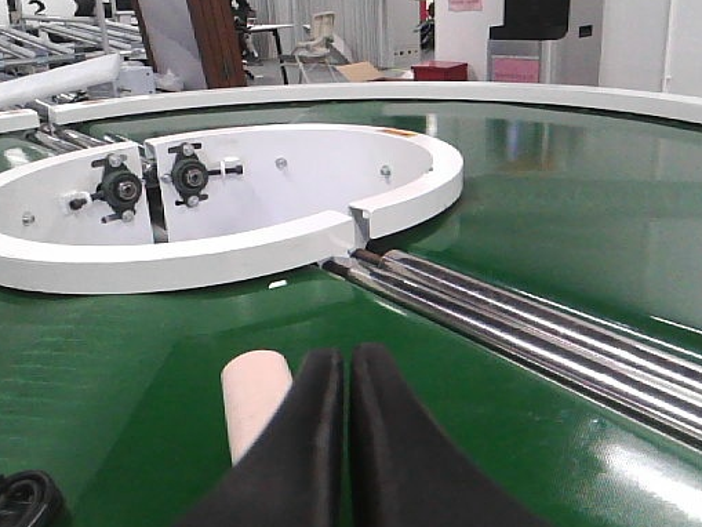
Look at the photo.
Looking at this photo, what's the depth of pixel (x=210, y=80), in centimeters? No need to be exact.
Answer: The depth is 204 cm.
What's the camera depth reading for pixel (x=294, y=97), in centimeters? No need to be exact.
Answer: Looks like 168 cm.
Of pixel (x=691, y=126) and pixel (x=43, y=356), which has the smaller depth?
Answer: Pixel (x=43, y=356) sits closer.
